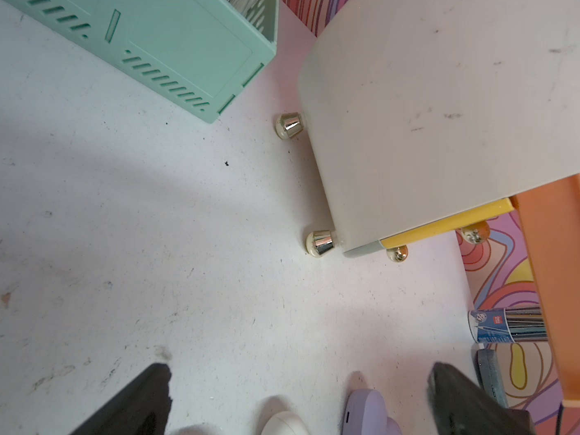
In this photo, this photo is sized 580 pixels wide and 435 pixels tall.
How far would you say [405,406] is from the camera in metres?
0.33

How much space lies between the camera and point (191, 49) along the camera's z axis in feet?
0.61

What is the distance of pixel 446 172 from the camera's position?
16.4cm

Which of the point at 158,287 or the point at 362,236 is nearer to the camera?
the point at 158,287

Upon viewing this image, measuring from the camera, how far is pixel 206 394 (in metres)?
0.18

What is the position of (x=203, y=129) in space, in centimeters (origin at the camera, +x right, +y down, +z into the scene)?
(-7.3, -7.0, 23.9)

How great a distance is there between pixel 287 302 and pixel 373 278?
0.16 meters

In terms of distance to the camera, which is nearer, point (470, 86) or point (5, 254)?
point (5, 254)

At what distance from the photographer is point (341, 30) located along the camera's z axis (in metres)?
0.21

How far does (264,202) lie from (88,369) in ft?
0.55

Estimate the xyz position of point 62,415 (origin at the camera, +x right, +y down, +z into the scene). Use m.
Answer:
(-0.106, 0.087, 0.131)

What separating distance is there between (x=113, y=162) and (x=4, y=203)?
55mm

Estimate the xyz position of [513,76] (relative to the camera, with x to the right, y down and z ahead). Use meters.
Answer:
(0.124, -0.073, 0.150)

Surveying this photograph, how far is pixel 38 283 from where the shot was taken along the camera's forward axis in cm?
13.9

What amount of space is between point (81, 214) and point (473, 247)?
869 millimetres

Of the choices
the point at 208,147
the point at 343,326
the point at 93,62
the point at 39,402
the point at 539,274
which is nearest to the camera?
the point at 39,402

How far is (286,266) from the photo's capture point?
0.26m

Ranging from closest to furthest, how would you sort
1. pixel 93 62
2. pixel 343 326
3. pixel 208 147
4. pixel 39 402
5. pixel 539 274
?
pixel 39 402 < pixel 539 274 < pixel 93 62 < pixel 208 147 < pixel 343 326

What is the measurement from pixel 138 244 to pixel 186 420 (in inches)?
4.10

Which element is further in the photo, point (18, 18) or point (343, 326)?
point (343, 326)

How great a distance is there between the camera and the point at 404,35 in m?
0.18

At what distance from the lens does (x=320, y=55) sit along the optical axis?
235 mm

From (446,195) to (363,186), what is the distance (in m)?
0.06
